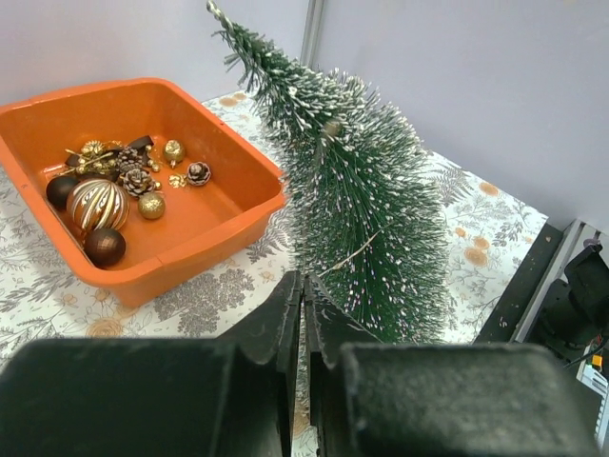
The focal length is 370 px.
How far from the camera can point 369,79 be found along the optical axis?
895 mm

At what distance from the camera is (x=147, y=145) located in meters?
0.653

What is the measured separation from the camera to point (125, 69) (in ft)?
2.124

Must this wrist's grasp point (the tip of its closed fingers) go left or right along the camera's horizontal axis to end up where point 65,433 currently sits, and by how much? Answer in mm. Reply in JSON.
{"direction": "left", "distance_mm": 17}

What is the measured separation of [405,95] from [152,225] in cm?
62.8

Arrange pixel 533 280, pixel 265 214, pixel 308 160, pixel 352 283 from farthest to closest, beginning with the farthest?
pixel 533 280
pixel 265 214
pixel 352 283
pixel 308 160

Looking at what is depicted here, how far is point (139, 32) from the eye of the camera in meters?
0.628

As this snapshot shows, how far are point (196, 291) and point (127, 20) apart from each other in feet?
1.528

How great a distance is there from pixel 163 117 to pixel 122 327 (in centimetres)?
39.3

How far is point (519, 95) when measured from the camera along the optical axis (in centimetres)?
70.4

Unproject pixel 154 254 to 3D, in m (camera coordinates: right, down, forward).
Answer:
(-0.210, 0.031, 0.514)

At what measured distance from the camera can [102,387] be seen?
3.1 centimetres

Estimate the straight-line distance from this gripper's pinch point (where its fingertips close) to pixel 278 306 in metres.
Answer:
0.040

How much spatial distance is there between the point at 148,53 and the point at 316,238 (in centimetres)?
64.0

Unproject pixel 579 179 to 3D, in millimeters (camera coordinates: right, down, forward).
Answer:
(528, -101, 706)

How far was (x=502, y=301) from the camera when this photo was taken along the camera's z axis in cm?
57.1

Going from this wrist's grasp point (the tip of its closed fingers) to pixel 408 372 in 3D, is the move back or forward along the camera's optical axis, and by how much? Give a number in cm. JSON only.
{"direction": "back", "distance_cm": 11.0}

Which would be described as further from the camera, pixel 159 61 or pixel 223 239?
pixel 159 61

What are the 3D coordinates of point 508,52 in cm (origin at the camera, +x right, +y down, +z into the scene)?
(37.7, -33.3, 68.2)

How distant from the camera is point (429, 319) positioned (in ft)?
0.703

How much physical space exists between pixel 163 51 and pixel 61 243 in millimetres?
458

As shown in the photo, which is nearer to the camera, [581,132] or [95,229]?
[95,229]

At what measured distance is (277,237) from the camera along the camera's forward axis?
1.906 feet

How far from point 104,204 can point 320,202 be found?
1.327 ft

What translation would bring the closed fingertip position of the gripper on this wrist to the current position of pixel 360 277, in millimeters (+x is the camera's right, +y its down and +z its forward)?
(32, 6, 56)

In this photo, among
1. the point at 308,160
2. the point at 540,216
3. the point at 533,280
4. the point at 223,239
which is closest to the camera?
the point at 308,160
